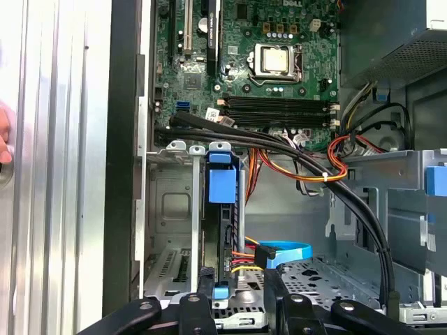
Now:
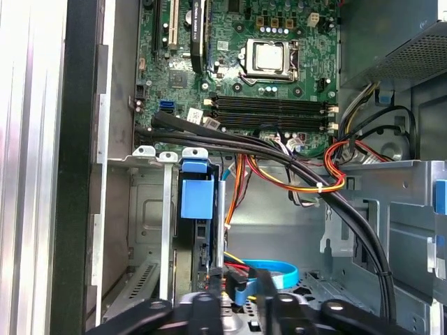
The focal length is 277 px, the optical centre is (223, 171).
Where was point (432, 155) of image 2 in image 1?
[425, 148]
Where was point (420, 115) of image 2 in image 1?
[414, 111]
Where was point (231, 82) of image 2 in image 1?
[241, 84]
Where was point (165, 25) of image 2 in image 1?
[180, 32]
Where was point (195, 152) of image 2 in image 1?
[219, 145]
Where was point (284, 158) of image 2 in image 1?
[292, 152]
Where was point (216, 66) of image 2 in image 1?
[227, 69]
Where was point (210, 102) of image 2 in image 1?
[223, 102]
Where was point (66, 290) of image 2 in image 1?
[115, 264]
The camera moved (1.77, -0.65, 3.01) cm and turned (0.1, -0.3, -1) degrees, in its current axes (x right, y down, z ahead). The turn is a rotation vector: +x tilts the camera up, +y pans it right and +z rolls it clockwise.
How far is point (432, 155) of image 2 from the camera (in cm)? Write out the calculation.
In image 1: (425, 148)
Lens distortion: small
Without the rotation = (425, 148) rotated by (-0.1, 0.3, 1) degrees = (428, 152)
Disparity in x = 428 − 432 = -4 px, too small to triangulate
Depth ≈ 32.2 cm
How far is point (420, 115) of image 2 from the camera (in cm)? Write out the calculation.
In image 1: (414, 111)
Lens distortion: small
Without the rotation = (414, 111) rotated by (-0.1, 0.3, 1) degrees = (417, 115)
Disparity in x = 417 − 420 = -3 px, too small to triangulate
Depth ≈ 34.4 cm
